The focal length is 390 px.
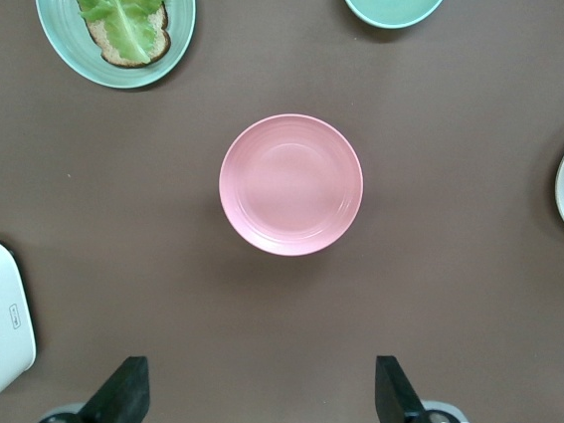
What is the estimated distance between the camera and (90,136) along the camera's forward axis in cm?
55.0

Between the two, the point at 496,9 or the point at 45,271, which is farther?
the point at 45,271

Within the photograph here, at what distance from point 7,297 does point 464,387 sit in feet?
2.386

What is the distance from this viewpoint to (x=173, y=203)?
0.570 meters

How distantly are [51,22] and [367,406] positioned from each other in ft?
2.419

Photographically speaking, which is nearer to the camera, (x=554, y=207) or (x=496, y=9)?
(x=496, y=9)

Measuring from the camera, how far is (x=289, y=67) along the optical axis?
1.706 ft

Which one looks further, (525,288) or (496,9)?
(525,288)

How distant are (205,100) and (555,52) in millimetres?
470

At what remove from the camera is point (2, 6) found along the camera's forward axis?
0.513m

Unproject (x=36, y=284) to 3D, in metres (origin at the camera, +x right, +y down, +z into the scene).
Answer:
(-0.388, 0.115, 0.607)

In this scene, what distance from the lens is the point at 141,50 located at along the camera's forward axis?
0.481m

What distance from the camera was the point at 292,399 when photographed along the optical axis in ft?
2.110

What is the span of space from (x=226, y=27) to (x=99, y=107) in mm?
207

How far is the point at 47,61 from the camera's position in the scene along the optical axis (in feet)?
1.730

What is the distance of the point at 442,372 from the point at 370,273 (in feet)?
0.712

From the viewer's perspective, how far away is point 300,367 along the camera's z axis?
628 millimetres

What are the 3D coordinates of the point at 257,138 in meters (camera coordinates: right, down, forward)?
(-0.034, -0.100, 0.533)

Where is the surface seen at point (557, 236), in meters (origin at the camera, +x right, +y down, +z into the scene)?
(0.410, 0.037, 0.561)

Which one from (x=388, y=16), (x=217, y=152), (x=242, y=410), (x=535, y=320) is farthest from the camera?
(x=242, y=410)

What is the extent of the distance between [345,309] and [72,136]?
1.567ft

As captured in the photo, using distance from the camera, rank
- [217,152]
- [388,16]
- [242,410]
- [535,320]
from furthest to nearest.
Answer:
1. [242,410]
2. [535,320]
3. [217,152]
4. [388,16]

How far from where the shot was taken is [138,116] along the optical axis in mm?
541
